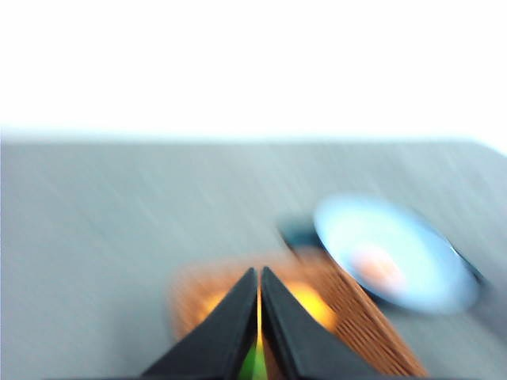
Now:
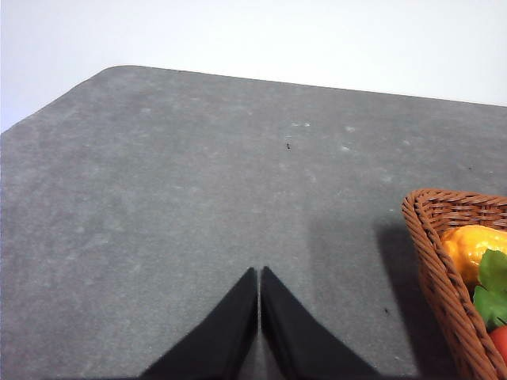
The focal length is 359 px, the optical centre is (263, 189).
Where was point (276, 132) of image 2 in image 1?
[78, 204]
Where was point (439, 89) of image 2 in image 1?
[236, 126]
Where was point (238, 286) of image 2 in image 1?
on the gripper
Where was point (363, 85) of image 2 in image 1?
[170, 128]
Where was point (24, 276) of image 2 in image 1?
out of view
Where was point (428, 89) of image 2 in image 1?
[228, 126]
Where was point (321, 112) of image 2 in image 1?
[127, 167]
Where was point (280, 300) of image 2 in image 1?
on the gripper
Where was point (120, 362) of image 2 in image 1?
out of view
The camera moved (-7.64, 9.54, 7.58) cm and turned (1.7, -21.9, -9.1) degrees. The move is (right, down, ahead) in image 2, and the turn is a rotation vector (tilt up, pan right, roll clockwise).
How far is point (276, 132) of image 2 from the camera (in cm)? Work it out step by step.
In image 1: (78, 204)
Lens distortion: small
Corrected for the turn = (78, 204) rotated by (-1.7, 21.9, 9.1) degrees = (228, 196)
Parallax in y = 196 - 132 = 64 px
Pixels from centre = 196 - 189 = 7 px
Depth = (focal length * move down - pixels from centre * move ahead) / parallax = (359 * 9.54 - 7 * 7.58) / 64 = (3424.86 - 53.06) / 64 = 3371.8 / 64 = 52.7 cm
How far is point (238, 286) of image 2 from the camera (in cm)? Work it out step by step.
In image 1: it moves with the camera, so can't triangulate
Estimated depth ≈ 10.8 cm
